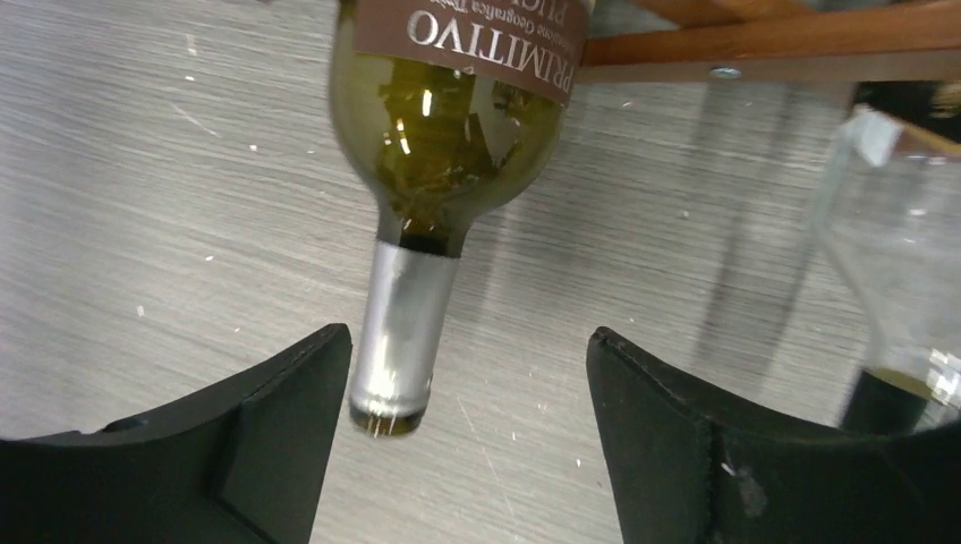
Q: If the gripper moves 0.092 meters straight forward, do its fingertips overshoot the position level with the bottle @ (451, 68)?
[A] Yes
[B] No
A: A
Q: Choose right or left: which side of the gripper is the label on in the image?
[A] left
[B] right
A: B
Q: Would 0.02 meters of travel straight ahead put the fingertips short of the label?
[A] No
[B] Yes
A: B
